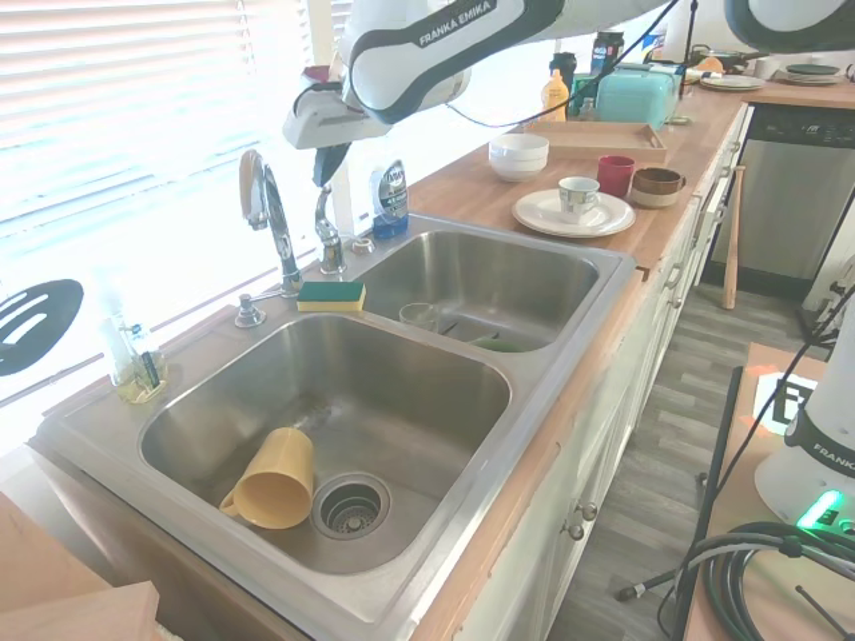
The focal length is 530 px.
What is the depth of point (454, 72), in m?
0.565
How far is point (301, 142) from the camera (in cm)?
73.2
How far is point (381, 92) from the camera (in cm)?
59.2
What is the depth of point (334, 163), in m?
0.841
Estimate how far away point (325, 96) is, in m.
0.712
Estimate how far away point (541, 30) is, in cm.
52.6
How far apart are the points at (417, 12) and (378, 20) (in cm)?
4.8
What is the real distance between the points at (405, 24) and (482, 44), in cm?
16.7
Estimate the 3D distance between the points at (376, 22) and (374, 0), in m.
0.022
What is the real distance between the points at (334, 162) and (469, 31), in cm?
35.9
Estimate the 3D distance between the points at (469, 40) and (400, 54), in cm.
7.8
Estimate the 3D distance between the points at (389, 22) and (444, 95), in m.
0.112
